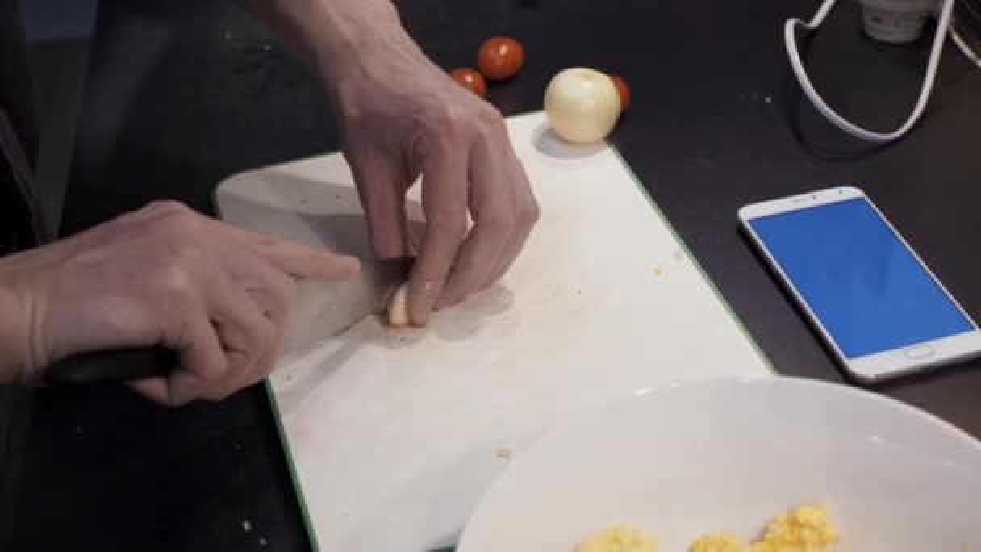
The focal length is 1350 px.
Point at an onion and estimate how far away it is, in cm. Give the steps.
Location: (581, 105)
Opposite edges: (562, 71), (602, 138)
Span in the image = sqrt((602 - 562)^2 + (138 - 71)^2) = 78 px
Real span ≈ 6.0 cm
Depth = focal length * real span / span in the image = 1350 * 6.0 / 78 = 103.8 cm
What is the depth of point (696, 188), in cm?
104.7
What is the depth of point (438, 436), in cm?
88.0
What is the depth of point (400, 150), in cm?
91.8
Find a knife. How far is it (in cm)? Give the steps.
Location: (300, 326)
Opposite edges: (49, 384), (407, 275)
Span in the image = sqrt((407 - 49)^2 + (384 - 275)^2) = 374 px
Real span ≈ 25.1 cm
Depth = focal length * real span / span in the image = 1350 * 25.1 / 374 = 90.6 cm
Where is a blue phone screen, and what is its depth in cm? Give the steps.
Location: (859, 278)
Opposite edges: (770, 215), (947, 336)
Span in the image = sqrt((947 - 770)^2 + (336 - 215)^2) = 214 px
Real span ≈ 15.2 cm
Depth = focal length * real span / span in the image = 1350 * 15.2 / 214 = 95.9 cm
